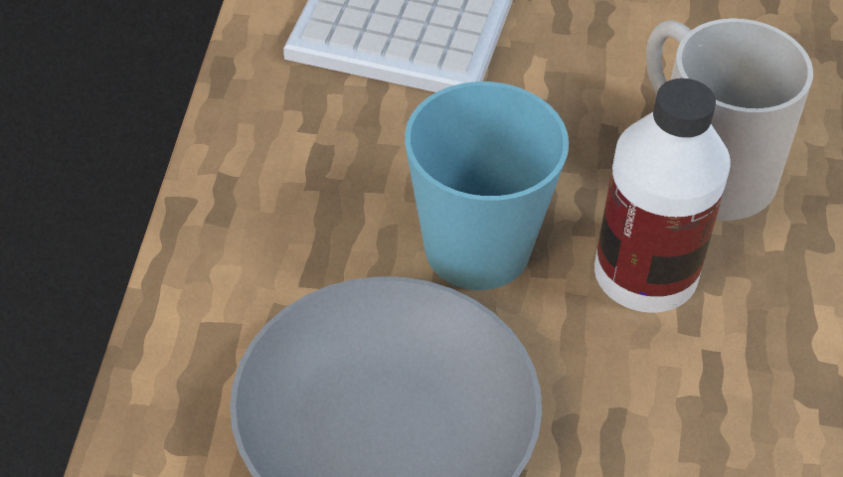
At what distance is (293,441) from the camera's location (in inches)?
29.42

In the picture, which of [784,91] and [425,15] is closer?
[784,91]

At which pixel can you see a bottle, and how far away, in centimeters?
(662, 201), 74.2 centimeters

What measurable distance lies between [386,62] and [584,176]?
0.150 meters

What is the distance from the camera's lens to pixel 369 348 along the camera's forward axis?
2.581ft

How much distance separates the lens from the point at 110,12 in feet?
6.724

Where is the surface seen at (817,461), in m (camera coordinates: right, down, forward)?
(0.209, 0.118, 0.754)

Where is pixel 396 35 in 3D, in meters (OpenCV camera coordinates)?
(-0.017, -0.133, 0.934)

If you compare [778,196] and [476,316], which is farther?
[778,196]

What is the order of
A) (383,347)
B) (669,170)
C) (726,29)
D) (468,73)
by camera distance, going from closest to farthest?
(669,170)
(383,347)
(726,29)
(468,73)

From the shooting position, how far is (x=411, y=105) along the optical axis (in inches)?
36.09

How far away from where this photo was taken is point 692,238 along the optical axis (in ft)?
2.520

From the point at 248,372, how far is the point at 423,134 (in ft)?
0.540

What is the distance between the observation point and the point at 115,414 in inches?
30.03

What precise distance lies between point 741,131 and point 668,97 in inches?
3.69

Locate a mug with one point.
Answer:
[745, 80]

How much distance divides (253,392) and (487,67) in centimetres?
30.0

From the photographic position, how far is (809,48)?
3.152 ft

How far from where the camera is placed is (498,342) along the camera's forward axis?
0.770 meters
